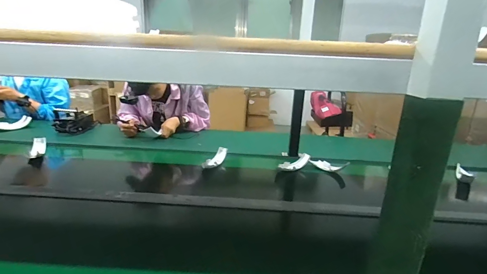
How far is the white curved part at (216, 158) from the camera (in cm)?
117.1
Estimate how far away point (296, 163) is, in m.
1.159
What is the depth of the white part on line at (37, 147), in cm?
118.7
